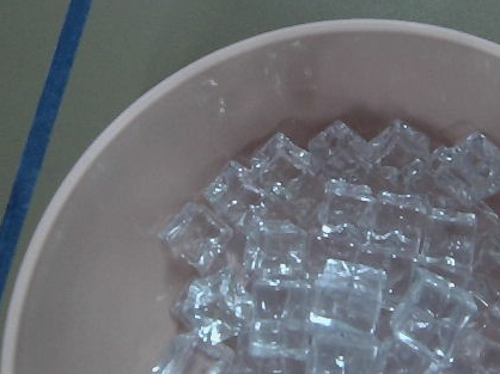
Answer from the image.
Input: Relative position in the image: is the bowl at x=90, y=325 right or left of the ice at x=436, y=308?
Options: right | left
Output: left
Input: At a 10 mm opening, is the ice narrow enough for the gripper fingers?
Options: No | Yes
Output: No
